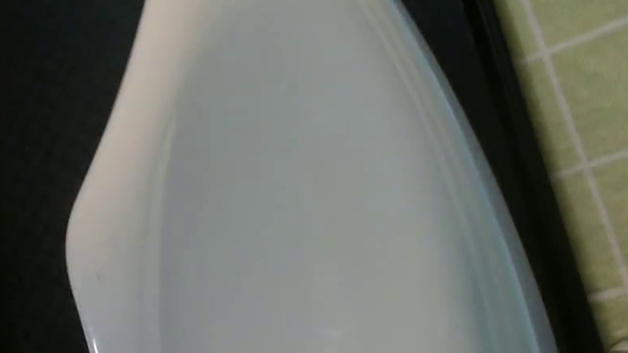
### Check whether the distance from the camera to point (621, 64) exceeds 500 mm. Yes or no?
No.

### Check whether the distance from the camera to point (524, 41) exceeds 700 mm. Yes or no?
No.

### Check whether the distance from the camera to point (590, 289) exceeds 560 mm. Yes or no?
No.

